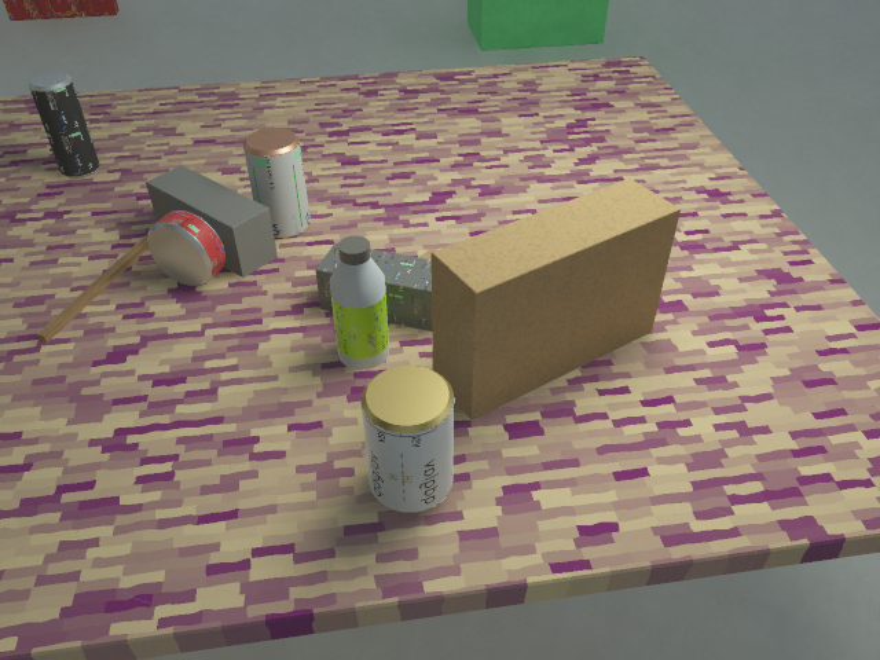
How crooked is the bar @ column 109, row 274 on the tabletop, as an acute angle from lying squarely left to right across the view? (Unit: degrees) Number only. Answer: 71
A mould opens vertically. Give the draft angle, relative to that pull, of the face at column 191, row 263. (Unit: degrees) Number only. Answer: 0
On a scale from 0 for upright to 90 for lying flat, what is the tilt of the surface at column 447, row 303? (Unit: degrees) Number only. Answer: 0
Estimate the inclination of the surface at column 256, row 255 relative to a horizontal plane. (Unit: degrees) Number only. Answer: 90
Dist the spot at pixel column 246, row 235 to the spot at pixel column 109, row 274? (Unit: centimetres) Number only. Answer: 17.0
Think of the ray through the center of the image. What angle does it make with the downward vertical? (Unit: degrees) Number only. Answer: 49
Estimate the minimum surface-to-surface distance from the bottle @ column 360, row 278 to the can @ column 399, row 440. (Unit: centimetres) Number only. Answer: 11.3
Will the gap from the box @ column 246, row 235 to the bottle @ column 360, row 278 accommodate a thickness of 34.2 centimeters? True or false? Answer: False.
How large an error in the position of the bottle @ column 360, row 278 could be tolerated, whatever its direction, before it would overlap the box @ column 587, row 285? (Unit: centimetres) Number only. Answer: 5.6
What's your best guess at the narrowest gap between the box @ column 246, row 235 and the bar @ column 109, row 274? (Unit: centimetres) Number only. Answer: 2.2
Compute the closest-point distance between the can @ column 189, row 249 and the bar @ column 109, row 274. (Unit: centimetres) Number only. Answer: 5.1
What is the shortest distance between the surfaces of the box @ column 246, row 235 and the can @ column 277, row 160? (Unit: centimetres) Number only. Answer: 2.0
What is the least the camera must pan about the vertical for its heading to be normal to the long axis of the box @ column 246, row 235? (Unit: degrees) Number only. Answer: 39
